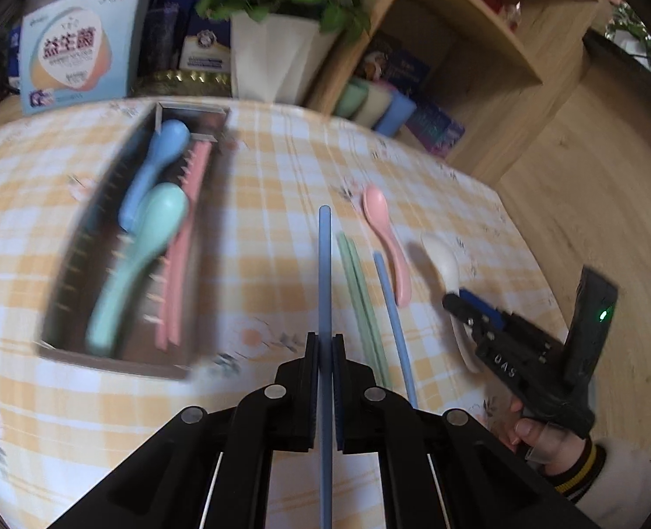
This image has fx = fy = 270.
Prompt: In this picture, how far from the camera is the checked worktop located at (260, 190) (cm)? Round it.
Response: 26

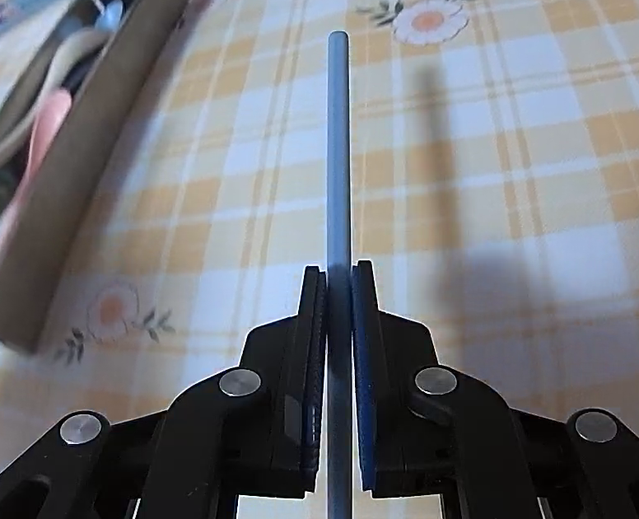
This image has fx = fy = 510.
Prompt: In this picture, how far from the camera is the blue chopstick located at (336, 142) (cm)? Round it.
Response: 15

